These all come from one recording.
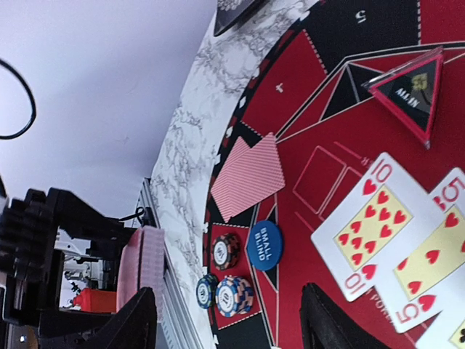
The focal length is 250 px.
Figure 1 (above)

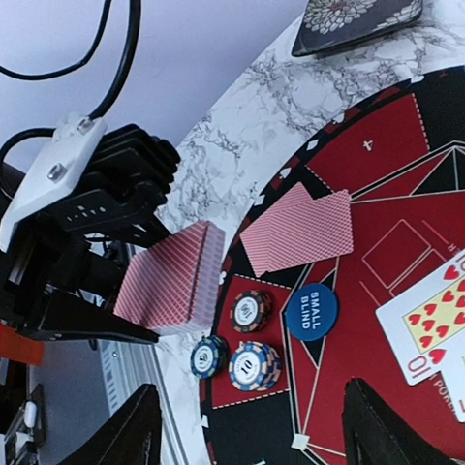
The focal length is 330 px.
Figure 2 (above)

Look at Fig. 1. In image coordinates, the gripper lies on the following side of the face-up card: left.
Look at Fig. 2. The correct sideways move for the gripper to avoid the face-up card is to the left.
